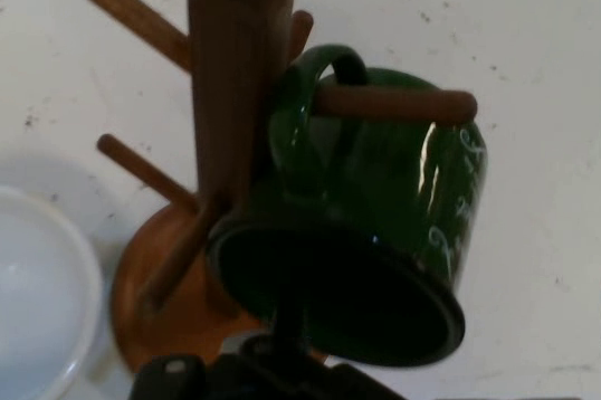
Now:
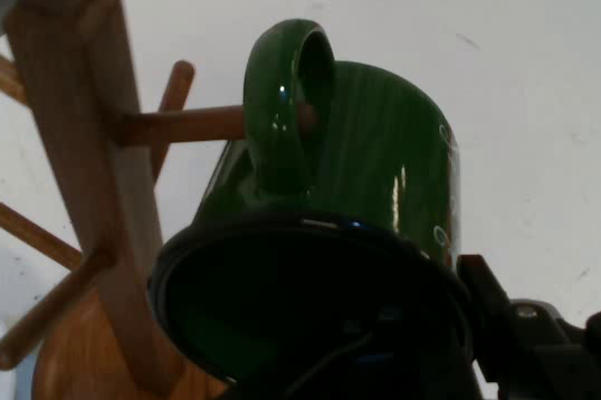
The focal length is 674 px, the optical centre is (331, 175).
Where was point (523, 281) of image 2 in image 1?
[581, 222]
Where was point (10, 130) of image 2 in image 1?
[80, 48]
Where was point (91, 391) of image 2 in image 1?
[167, 307]
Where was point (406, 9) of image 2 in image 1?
out of view
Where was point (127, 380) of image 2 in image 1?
[201, 299]
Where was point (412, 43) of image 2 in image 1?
out of view
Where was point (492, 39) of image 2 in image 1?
out of view
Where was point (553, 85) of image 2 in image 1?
out of view
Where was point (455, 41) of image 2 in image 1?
out of view
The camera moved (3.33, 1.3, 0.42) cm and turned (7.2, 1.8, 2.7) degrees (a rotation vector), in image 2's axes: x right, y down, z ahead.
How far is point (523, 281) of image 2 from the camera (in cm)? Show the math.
Match in image 1: (581, 222)
Lens distortion: small
Corrected for the turn = (581, 222) rotated by (-7.2, -1.8, -2.7) degrees = (565, 296)
Parallax in x = 565 - 523 = 42 px
Pixels from centre = 565 - 331 = 234 px
Depth = (focal length * move right - pixels from centre * move ahead) / parallax = (674 * 3.33 - 234 * 0.42) / 42 = (2244.42 - 98.28) / 42 = 2146.14 / 42 = 51.1 cm
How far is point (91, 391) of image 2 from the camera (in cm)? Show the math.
Match in image 1: (167, 307)
Lens distortion: small
Corrected for the turn = (167, 307) rotated by (-7.2, -1.8, -2.7) degrees = (147, 408)
Parallax in x = 147 - 91 = 56 px
Pixels from centre = 147 - 331 = -184 px
Depth = (focal length * move right - pixels from centre * move ahead) / parallax = (674 * 3.33 - (-184) * 0.42) / 56 = (2244.42 - (-77.28)) / 56 = 2321.7 / 56 = 41.5 cm
